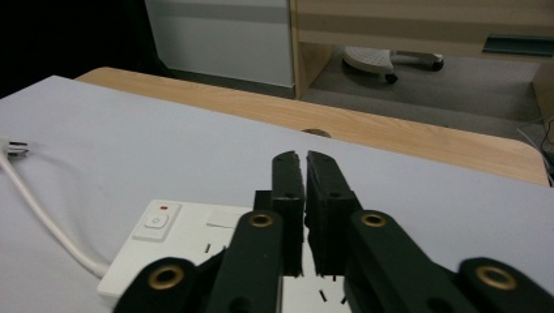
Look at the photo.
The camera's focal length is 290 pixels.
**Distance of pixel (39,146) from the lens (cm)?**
38.3 cm

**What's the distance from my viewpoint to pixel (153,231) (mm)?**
228 mm

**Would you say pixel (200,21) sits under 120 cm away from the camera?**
no

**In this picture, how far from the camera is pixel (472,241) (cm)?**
22.4 cm

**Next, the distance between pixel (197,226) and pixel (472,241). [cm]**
22.0 cm

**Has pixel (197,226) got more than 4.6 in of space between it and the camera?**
yes

